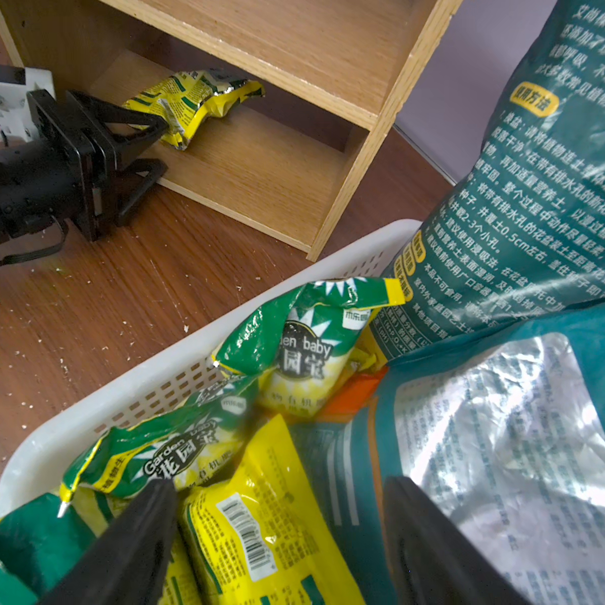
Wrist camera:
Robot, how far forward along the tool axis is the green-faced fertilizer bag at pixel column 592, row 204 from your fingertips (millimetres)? 91
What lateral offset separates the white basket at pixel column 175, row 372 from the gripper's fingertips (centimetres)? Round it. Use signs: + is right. -5
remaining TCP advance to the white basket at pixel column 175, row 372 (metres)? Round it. 0.11
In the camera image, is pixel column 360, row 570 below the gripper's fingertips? yes
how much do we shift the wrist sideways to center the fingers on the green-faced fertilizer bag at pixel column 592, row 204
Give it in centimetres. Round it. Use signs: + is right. 15
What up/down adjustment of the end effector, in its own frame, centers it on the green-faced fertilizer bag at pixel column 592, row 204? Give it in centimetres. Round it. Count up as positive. 6
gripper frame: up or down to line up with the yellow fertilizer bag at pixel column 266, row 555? down
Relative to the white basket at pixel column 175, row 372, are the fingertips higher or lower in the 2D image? lower
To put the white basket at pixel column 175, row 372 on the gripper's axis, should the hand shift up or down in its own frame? down
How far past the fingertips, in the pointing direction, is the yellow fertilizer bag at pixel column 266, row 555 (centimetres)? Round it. 3
